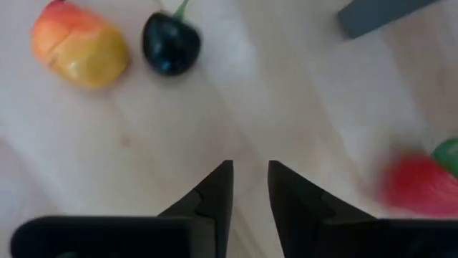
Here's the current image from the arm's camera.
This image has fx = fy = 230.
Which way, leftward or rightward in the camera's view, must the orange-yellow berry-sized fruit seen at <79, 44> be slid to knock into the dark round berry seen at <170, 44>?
rightward
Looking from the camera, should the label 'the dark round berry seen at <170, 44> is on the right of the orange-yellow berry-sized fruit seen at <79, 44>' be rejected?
no
